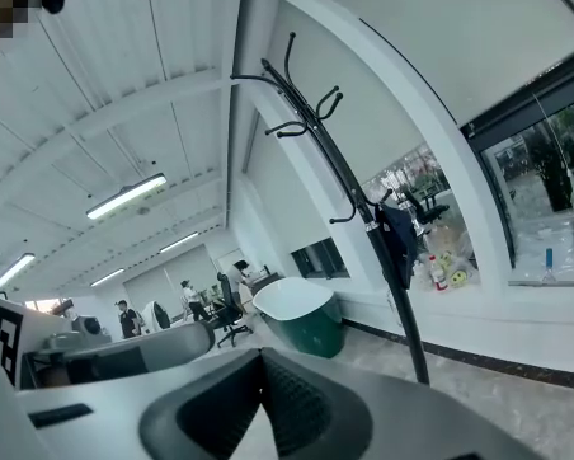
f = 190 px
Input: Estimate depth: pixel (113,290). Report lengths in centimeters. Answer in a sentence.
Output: The range from the camera to pixel (113,290) is 313.7 centimeters.
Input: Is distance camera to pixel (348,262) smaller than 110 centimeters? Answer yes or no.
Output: No
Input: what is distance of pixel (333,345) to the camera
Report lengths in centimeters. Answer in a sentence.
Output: Pixel (333,345) sits 150.5 centimeters from the camera.
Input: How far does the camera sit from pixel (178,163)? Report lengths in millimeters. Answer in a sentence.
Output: Pixel (178,163) appears at a camera distance of 2648 millimeters.
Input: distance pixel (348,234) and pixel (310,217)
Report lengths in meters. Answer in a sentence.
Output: Between pixel (348,234) and pixel (310,217), the distance is 0.729 meters.
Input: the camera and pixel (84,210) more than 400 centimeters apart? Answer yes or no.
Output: No
